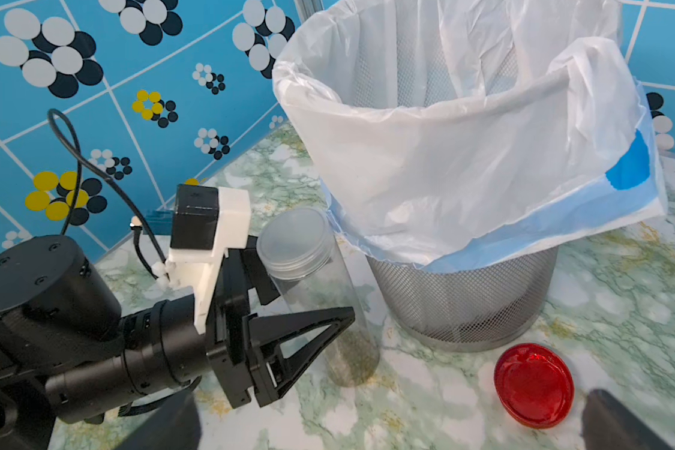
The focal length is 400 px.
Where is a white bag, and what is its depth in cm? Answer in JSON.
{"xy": [407, 125], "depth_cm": 21.1}
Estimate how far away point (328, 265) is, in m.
0.303
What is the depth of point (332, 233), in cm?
30.3
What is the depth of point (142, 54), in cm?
63.0
